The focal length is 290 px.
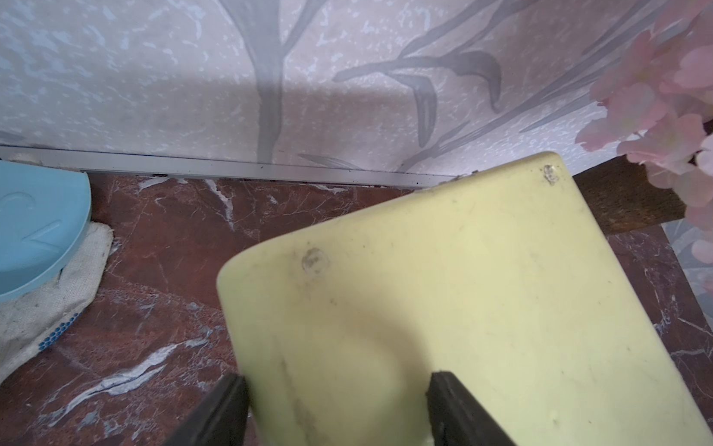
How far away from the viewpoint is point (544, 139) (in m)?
0.44

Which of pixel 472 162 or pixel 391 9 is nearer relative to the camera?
pixel 391 9

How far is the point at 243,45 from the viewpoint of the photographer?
235 mm

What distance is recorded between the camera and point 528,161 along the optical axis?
0.16m

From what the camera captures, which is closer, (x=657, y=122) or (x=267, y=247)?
(x=267, y=247)

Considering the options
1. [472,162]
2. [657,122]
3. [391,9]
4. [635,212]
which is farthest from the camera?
[472,162]

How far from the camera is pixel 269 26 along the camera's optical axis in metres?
0.23

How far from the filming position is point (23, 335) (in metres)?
0.22

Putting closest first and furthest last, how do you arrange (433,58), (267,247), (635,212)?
(267,247)
(635,212)
(433,58)

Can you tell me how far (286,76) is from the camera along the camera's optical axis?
0.27 metres

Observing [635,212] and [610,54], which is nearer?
[635,212]

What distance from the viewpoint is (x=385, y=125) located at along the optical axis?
356 millimetres

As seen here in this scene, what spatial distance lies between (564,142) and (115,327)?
1.997 feet

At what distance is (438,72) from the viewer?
0.972ft

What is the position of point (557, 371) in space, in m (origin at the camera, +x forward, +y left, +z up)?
(0.126, -0.083, -0.058)

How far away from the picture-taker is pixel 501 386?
112mm

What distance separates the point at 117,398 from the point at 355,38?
35.5cm

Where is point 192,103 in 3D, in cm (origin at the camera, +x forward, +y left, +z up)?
(27.8, 16.4, 11.1)

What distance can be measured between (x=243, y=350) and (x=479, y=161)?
1.501 feet

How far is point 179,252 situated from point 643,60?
1.242ft

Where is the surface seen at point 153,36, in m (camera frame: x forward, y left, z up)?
(0.215, 0.159, 0.136)

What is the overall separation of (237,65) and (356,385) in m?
0.26

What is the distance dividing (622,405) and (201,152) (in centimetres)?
40.4
